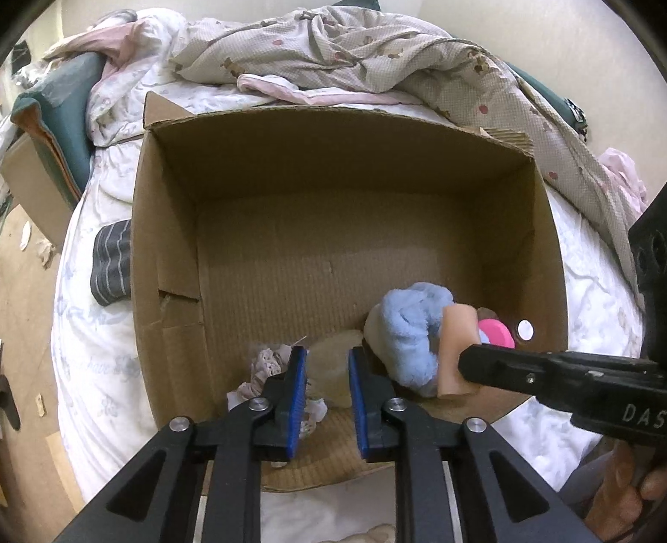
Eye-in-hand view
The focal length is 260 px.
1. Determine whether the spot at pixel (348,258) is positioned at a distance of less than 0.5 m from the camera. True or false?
true
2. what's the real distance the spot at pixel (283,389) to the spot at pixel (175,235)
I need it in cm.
roughly 11.6 cm
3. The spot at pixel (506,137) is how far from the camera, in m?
roughly 0.196 m
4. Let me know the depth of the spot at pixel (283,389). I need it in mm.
roughly 88 mm
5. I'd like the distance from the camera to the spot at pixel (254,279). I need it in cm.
roughly 19.8 cm
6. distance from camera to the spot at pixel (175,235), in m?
roughly 0.141 m
